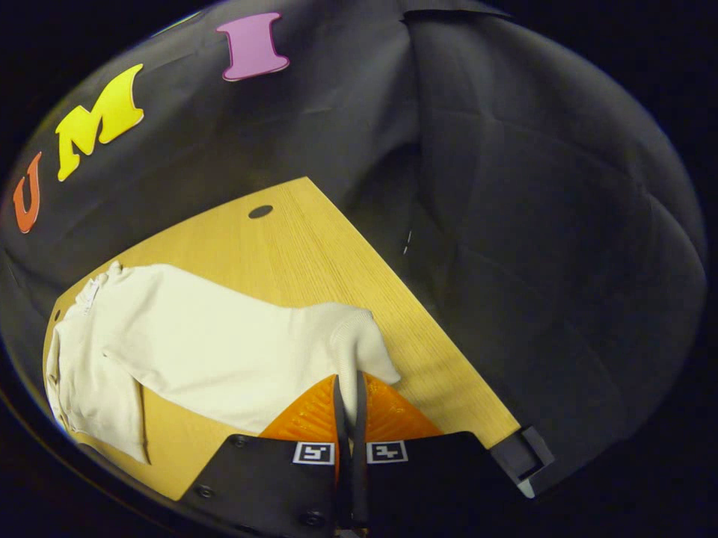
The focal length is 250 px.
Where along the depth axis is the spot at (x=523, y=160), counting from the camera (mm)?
330
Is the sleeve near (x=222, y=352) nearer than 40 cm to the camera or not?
Yes
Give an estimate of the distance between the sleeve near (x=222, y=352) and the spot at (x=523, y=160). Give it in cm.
58.6
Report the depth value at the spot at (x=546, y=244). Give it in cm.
36.1
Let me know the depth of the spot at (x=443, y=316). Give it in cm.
79.4
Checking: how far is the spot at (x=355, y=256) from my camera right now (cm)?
32.3
